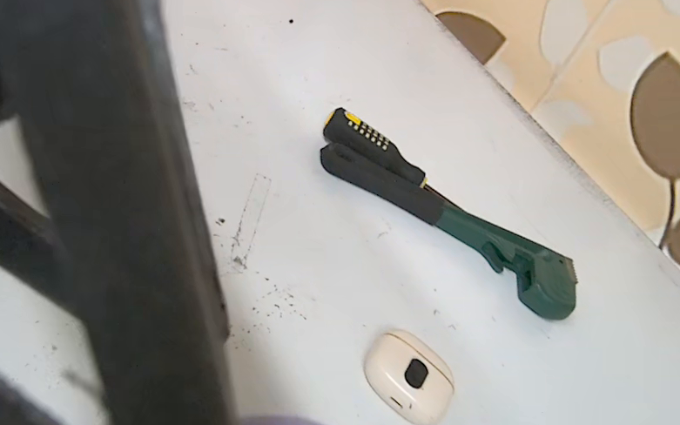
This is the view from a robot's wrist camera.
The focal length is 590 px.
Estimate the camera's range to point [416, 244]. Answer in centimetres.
46.8
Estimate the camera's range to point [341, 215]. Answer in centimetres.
44.9
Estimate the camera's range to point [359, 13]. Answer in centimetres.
67.2
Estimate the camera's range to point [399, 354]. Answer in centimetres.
36.1
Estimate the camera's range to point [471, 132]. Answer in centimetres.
61.6
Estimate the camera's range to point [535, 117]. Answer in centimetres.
72.9
